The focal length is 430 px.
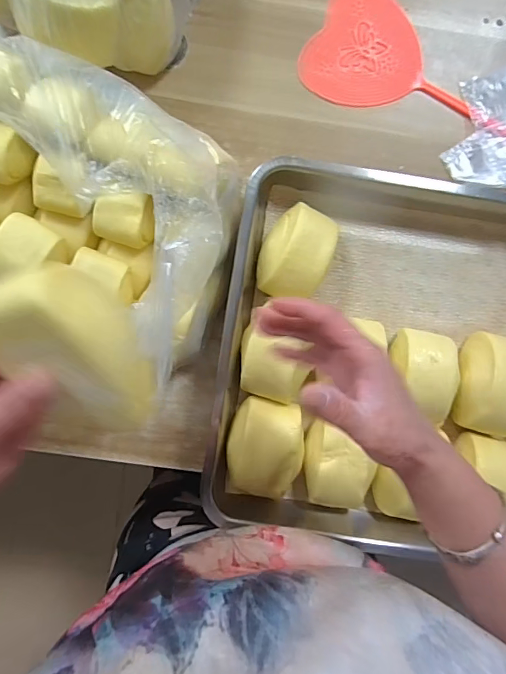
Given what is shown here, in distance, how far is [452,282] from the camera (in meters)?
0.50

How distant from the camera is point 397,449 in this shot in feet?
0.91

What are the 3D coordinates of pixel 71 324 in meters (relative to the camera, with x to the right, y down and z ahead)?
(-0.089, -0.006, 0.213)

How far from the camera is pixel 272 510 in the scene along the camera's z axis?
20.32 inches

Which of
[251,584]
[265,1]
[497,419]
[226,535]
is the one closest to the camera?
[251,584]

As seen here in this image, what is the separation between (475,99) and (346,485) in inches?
18.88

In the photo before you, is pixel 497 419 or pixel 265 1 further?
pixel 265 1

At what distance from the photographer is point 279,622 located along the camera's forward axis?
0.23m

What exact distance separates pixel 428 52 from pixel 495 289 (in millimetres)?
314

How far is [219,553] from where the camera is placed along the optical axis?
288mm

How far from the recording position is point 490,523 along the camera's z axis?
0.964 ft

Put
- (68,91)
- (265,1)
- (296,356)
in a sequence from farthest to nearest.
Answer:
(265,1) > (68,91) > (296,356)

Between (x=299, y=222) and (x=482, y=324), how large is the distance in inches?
9.83

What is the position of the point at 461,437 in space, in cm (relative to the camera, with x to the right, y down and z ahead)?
(23.5, 11.2, 49.3)

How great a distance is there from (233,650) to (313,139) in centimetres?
50.2

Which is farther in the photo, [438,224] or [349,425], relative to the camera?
[438,224]

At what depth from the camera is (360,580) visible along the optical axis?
253 mm

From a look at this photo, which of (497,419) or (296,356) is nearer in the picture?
(296,356)

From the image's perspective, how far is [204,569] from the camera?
0.891 ft

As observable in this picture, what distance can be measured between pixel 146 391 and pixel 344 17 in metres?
0.52

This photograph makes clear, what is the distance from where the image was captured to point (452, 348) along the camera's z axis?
0.46 meters

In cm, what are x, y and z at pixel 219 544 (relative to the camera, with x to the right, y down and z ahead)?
(-2.2, 13.7, 29.5)

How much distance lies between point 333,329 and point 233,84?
0.37 metres
